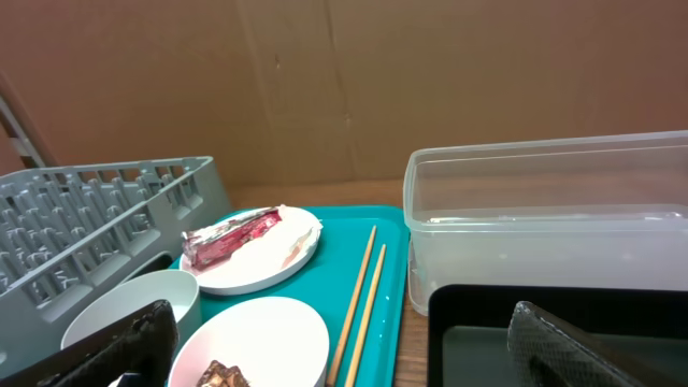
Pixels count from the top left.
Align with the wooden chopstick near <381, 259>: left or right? From what I can see, right.
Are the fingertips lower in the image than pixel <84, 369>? No.
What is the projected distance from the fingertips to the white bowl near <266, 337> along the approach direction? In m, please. It's 0.163 metres.
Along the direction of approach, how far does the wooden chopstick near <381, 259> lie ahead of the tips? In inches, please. Roughly 10.6 inches ahead of the tips.
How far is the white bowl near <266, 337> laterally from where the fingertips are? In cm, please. Close to 7.0 centimetres to the left.
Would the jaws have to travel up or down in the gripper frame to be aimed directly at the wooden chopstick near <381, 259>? The gripper should go down.
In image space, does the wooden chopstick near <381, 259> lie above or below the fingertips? The wooden chopstick near <381, 259> appears above the fingertips in the photo.
